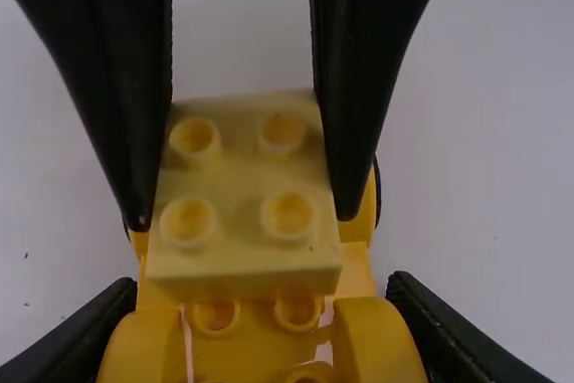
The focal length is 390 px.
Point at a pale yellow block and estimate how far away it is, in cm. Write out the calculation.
Pixel: (237, 209)
Edge pixels: (236, 95), (246, 297)
Size in the image = sqrt((246 - 236)^2 + (297 - 95)^2) = 202 px
True size: about 3.9 cm
Depth = focal length * true size / size in the image = 390 * 3.9 / 202 = 7.5 cm
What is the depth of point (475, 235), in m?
0.111
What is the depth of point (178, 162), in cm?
7.4
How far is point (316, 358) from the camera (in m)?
0.074
